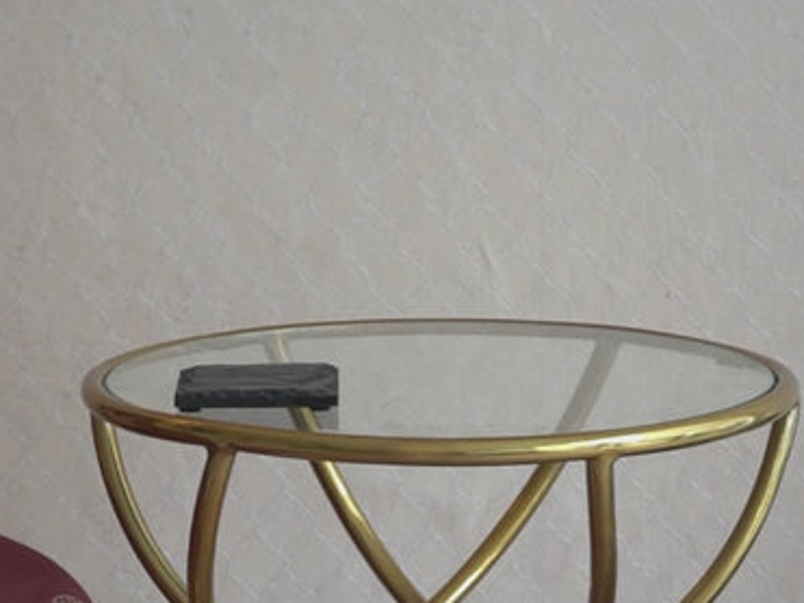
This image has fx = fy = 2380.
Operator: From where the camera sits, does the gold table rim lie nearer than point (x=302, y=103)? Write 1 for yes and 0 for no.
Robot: 1
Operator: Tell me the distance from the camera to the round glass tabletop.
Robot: Somewhere near 165 cm.
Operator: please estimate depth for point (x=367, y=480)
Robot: Approximately 215 cm.
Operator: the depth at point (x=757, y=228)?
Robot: About 207 cm from the camera.
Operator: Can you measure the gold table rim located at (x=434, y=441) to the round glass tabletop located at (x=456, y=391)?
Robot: Around 21 cm, point to point.
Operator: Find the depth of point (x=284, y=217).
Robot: I'd say 215 cm.
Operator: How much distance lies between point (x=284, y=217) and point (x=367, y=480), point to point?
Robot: Around 25 cm.
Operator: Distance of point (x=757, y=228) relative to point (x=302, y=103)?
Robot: Just about 42 cm.
